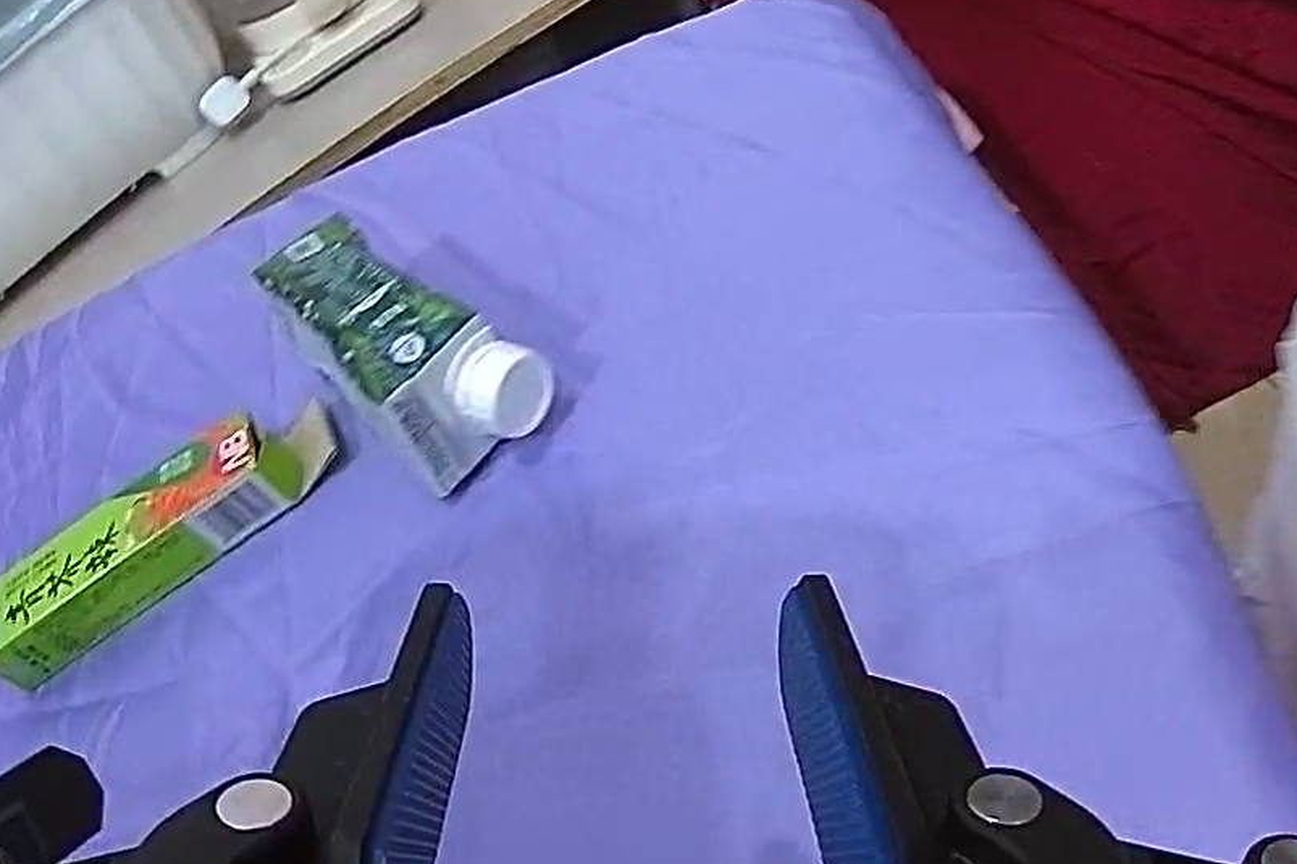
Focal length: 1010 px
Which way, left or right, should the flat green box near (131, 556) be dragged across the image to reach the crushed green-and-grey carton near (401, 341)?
right

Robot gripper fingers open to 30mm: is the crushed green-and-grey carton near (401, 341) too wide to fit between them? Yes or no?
yes

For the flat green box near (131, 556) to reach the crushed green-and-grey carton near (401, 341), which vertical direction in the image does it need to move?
up

